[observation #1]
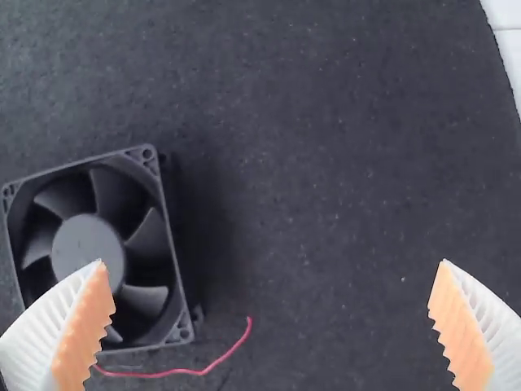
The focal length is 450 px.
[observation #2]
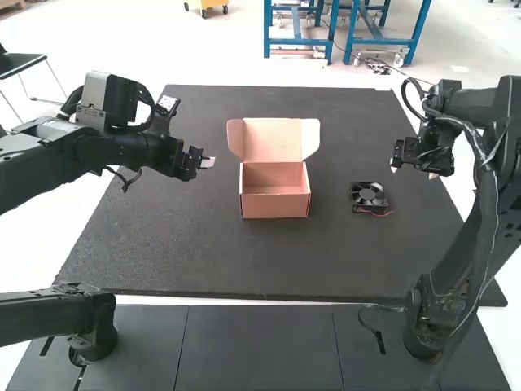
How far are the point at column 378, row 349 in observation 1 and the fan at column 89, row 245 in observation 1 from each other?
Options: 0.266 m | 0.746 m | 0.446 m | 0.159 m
0.159 m
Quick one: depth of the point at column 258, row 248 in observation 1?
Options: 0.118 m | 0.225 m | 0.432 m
0.225 m
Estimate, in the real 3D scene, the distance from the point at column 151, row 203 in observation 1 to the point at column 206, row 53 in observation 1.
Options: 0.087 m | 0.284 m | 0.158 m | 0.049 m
0.087 m
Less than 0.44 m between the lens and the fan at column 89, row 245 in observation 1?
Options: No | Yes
Yes
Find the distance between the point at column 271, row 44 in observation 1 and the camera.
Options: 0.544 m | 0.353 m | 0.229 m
0.229 m
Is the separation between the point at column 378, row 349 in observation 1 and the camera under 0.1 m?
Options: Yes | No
No
